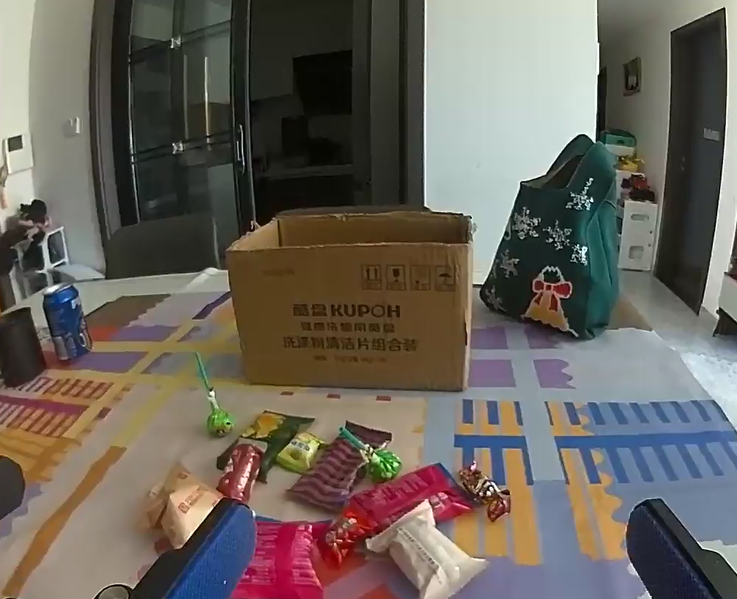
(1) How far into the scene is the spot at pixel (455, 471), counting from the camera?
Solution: The camera is 32.5 centimetres from the spot at pixel (455, 471).
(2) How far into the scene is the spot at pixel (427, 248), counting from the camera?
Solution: The camera is 38.1 centimetres from the spot at pixel (427, 248).
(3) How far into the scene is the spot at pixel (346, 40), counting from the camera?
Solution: The camera is 273.3 centimetres from the spot at pixel (346, 40).
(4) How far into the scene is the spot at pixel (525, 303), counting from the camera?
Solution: The camera is 54.6 centimetres from the spot at pixel (525, 303).
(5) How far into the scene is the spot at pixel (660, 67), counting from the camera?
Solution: The camera is 282.5 centimetres from the spot at pixel (660, 67).
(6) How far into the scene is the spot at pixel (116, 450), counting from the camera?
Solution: The camera is 37.6 centimetres from the spot at pixel (116, 450).
